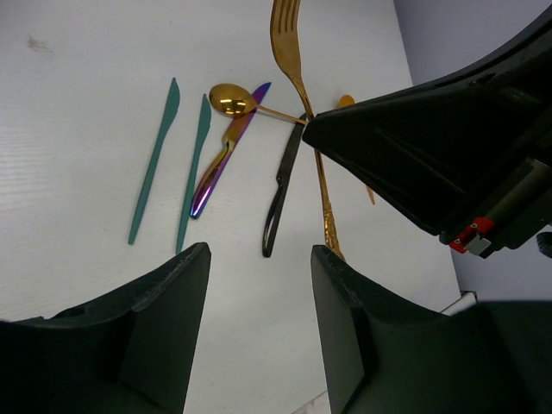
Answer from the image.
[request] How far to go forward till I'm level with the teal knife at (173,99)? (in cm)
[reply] 24.8 centimetres.
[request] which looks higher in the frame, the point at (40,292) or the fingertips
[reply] The fingertips.
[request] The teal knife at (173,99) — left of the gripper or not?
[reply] Yes.
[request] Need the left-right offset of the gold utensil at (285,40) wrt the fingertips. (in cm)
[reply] Right: 1.1 centimetres.
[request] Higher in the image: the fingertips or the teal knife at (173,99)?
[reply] The teal knife at (173,99).
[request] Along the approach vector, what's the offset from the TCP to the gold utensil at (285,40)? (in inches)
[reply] 3.1 inches.
